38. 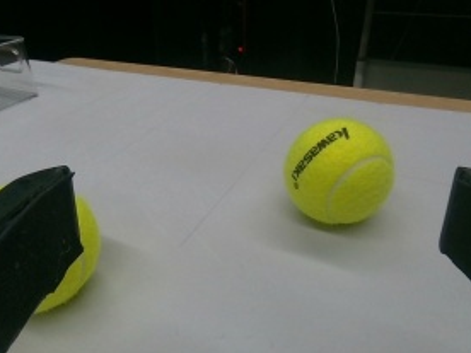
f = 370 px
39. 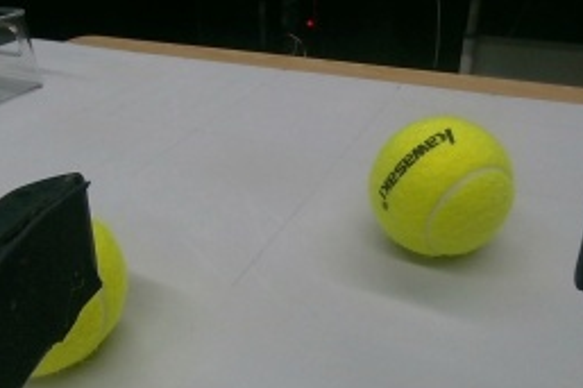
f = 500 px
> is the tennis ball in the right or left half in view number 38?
right
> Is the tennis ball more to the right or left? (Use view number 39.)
right
